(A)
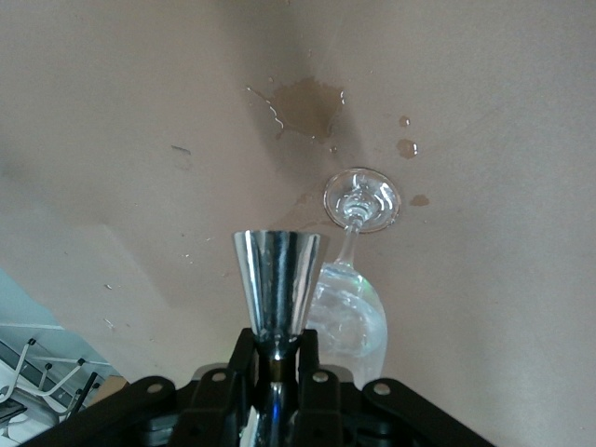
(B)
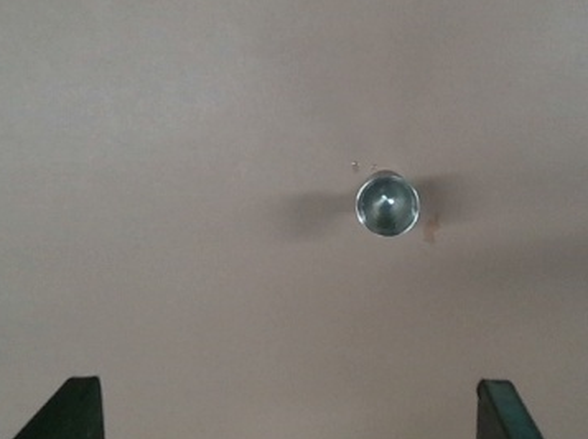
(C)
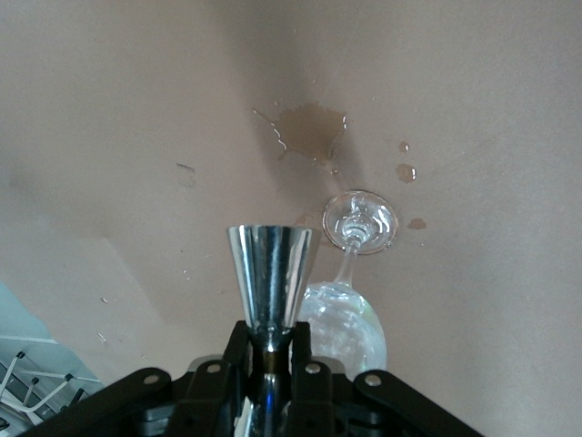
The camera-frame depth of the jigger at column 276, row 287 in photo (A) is 13.2 cm.
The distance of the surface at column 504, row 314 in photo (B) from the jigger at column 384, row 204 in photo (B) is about 20.6 cm.
